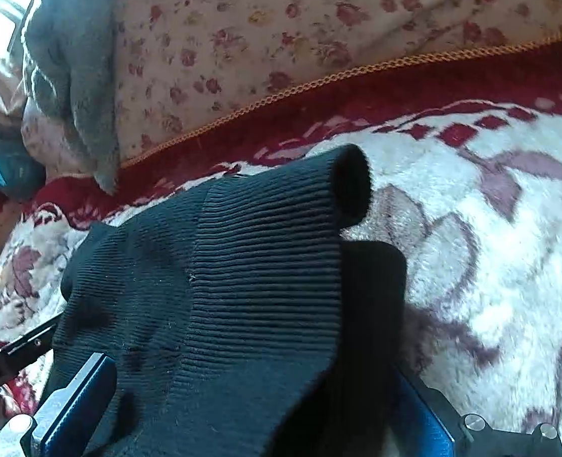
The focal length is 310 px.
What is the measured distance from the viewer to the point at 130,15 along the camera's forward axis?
371 mm

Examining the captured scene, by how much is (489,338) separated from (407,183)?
0.10 metres

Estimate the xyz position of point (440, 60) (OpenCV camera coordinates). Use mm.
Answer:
(160, -168, 242)

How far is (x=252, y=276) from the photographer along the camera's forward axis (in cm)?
8.5

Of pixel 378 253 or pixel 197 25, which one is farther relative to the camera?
pixel 197 25

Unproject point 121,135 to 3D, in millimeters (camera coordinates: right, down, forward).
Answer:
(-284, -180, 495)

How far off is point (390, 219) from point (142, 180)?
455mm

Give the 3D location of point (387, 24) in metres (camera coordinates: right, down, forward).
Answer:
(0.111, -0.204, 0.247)

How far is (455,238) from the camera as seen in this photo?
126mm

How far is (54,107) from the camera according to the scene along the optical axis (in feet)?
1.62

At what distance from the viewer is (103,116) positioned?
470 millimetres

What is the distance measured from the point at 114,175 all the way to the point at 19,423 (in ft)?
1.80

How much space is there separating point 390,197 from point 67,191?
728 mm

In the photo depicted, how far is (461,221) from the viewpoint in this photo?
13.0 centimetres

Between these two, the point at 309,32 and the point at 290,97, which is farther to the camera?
the point at 290,97

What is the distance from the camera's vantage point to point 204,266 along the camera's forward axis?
3.70 inches

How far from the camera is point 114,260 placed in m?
0.13

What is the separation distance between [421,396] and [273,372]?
0.05 m

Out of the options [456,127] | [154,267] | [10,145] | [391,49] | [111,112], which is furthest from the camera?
[10,145]

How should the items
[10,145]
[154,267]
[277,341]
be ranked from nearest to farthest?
[277,341] < [154,267] < [10,145]

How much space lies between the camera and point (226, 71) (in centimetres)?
35.3

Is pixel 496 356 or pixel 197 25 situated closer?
pixel 496 356

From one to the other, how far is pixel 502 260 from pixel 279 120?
28.3 centimetres
